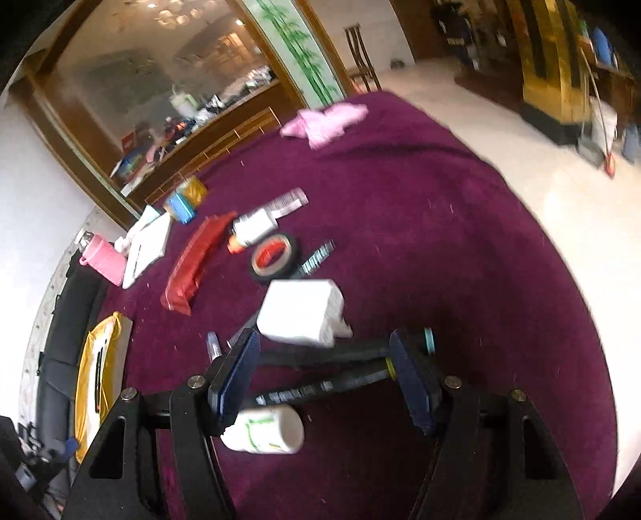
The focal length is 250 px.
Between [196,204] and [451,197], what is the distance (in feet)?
1.641

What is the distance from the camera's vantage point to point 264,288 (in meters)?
0.253

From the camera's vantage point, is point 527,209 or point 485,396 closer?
point 485,396

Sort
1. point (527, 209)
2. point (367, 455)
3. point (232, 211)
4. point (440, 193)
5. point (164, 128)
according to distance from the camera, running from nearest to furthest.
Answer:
1. point (367, 455)
2. point (527, 209)
3. point (440, 193)
4. point (232, 211)
5. point (164, 128)

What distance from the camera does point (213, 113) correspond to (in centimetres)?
94.2

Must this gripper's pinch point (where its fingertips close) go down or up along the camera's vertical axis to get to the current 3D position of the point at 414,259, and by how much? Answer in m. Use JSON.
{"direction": "up", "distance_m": 0.046}

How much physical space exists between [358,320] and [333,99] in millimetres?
1312

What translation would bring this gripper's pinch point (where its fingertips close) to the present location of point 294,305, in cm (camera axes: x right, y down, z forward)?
(-2.2, -1.0, 5.7)

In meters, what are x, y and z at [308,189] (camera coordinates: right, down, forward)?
(-0.018, -0.111, 0.325)

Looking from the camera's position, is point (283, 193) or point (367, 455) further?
point (283, 193)

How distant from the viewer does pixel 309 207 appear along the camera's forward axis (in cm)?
29.9

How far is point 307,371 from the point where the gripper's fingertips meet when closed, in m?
0.064

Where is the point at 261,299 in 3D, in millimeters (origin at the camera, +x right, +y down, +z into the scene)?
(-62, 30, 245)

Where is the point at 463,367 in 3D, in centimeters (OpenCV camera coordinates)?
(9.2, 6.3, 13.1)

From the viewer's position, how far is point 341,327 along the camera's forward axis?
177mm

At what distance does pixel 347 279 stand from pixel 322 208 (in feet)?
0.369

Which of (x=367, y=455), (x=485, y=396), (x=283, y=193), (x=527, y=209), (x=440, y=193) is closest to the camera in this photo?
(x=485, y=396)

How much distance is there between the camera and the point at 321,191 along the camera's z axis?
309mm

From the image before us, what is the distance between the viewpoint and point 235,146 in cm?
106.5

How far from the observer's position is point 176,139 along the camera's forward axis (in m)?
1.019

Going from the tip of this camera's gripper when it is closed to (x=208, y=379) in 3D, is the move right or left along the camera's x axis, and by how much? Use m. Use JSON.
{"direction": "left", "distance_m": 0.042}

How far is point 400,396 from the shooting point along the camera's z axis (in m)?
0.140

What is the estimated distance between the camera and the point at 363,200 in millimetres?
263

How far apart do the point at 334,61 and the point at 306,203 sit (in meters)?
1.048

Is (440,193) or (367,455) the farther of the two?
(440,193)

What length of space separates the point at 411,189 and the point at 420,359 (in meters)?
0.205

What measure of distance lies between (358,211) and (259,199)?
18.6 cm
